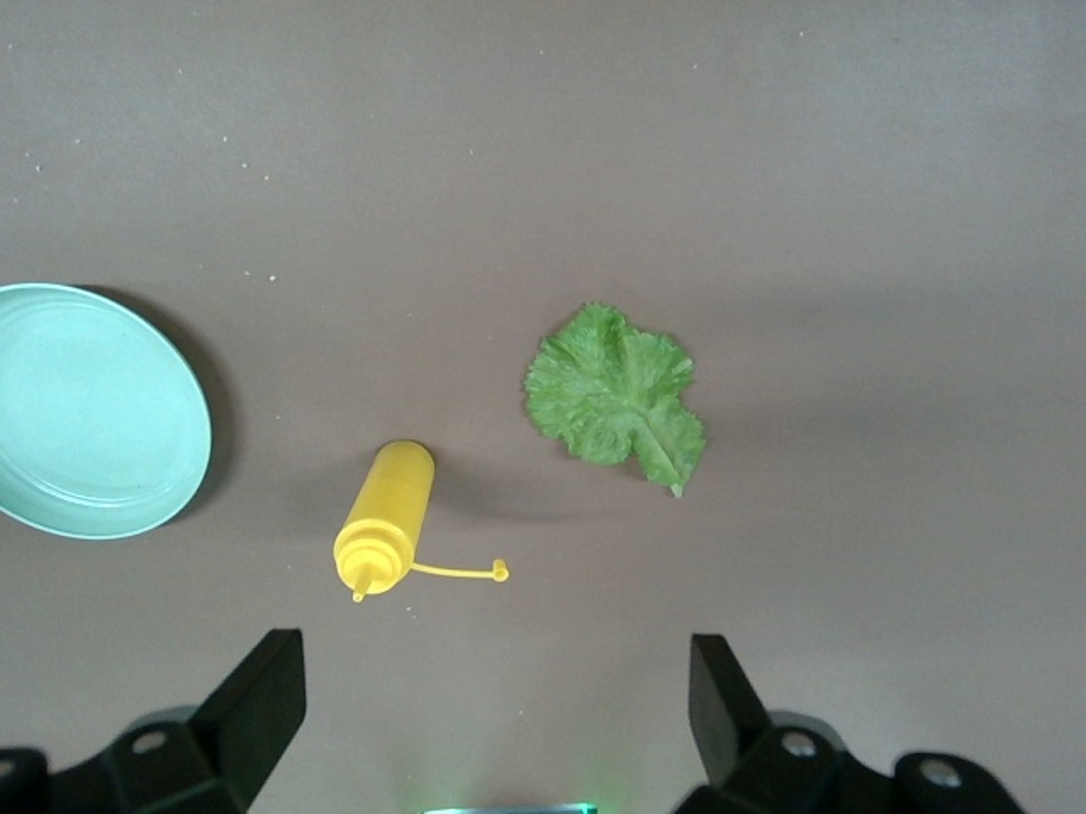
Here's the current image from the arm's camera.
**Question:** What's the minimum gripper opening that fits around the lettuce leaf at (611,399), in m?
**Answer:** About 0.15 m

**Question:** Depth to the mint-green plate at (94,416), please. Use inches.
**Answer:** About 20 in

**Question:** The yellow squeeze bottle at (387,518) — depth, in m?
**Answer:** About 0.40 m

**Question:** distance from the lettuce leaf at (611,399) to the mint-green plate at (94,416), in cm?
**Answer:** About 40 cm

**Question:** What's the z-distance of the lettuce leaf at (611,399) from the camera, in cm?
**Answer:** About 50 cm

